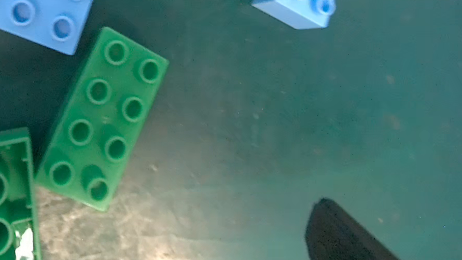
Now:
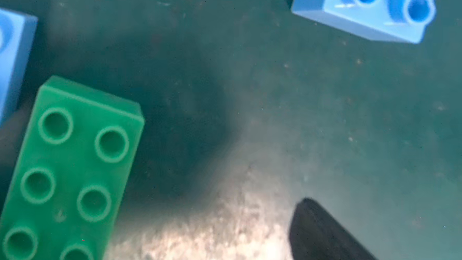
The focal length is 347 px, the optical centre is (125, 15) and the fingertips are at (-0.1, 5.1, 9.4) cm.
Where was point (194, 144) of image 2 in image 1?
[188, 86]
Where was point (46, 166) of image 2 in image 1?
[105, 79]
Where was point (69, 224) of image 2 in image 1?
[113, 123]
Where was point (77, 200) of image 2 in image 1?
[122, 105]
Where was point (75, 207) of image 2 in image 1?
[120, 111]
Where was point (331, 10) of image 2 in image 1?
[279, 1]
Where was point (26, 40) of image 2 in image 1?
out of view
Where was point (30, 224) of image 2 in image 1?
[88, 118]
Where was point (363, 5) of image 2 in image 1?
out of view
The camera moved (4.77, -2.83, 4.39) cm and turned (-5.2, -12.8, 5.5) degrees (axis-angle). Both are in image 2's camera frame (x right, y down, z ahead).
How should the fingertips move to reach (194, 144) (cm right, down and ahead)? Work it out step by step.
Match in image 1: (188, 86)
Lens distortion: small
With the camera's turn undone = (188, 86) rotated by (5.2, 12.8, -5.5) degrees = (277, 47)
Shift in y = 47 − 144 = -97 px
Pixels from centre = 47 − 15 = 32 px
Depth = (focal length × move down − pixels from centre × move ahead) ÷ shift = (347 × (-2.83) − 32 × 4.39) ÷ (-97) = (-982.01 − 140.48) ÷ (-97) = -1122.49 ÷ (-97) = 11.6 cm
Right of the camera ≈ 2.3 cm
Down from the camera ≈ 4.0 cm
Offset = (right, down, depth) − fingertips = (2.3, 4.0, 11.6) − (-0.1, 5.1, 9.4) = (2.4, -1.1, 2.2) cm
If I closed now, would that point be between the fingertips? no
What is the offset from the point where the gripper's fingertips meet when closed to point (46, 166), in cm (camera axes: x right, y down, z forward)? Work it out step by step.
Match in image 1: (105, 79)
Lens distortion: small
With the camera's turn undone = (105, 79) rotated by (5.2, 12.8, -5.5) degrees = (188, 45)
Shift in x = 188 − 46 = 142 px
Pixels from centre = 188 − 125 = 63 px
Depth = (focal length × move right − pixels from centre × move ahead) ÷ shift = (347 × 4.77 − 63 × 4.39) ÷ 142 = (1655.19 − 276.57) ÷ 142 = 1378.62 ÷ 142 = 9.7 cm
Right of the camera ≈ -2.2 cm
Down from the camera ≈ 3.9 cm
Offset = (right, down, depth) − fingertips = (-2.2, 3.9, 9.7) − (-0.1, 5.1, 9.4) = (-2.1, -1.2, 0.3) cm
If I closed now, would that point be between the fingertips? maybe
